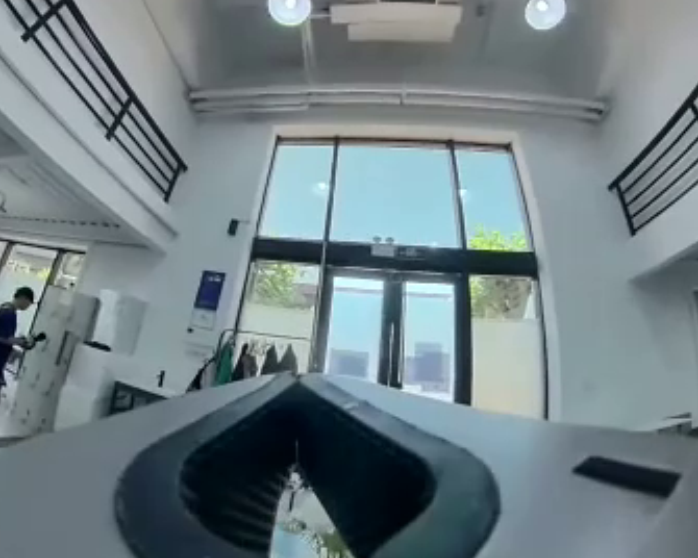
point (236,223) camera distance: 3.71 m
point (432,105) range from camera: 4.07 m
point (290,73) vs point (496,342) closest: point (496,342)
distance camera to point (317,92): 3.93 m
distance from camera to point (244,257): 3.66 m
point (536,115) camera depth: 4.20 m
